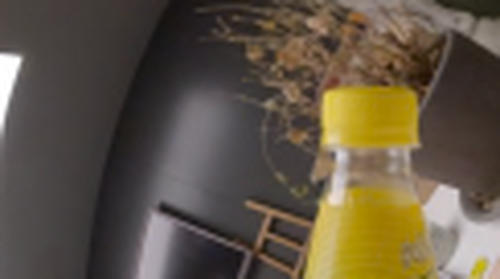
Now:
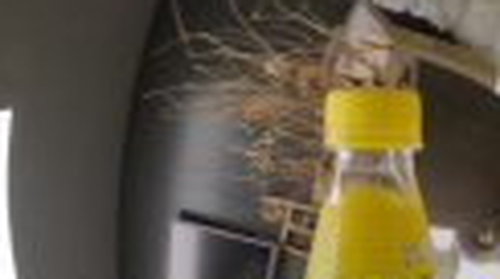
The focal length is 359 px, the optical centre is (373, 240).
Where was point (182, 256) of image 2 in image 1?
[154, 250]
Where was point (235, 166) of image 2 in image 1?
[224, 163]
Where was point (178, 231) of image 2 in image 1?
[155, 223]
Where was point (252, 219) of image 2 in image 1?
[230, 221]
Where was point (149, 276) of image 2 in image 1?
[119, 265]
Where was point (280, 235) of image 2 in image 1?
[256, 242]
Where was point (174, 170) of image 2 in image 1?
[161, 160]
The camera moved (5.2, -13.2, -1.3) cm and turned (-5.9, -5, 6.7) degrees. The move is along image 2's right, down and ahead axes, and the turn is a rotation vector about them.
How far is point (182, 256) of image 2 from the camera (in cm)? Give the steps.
Same point in image 1: (154, 250)
Lens distortion: too large to triangulate
Depth by eye ≈ 261.5 cm
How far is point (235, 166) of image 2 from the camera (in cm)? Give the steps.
Same point in image 1: (224, 163)
Lens distortion: too large to triangulate
Depth by eye ≈ 247.9 cm
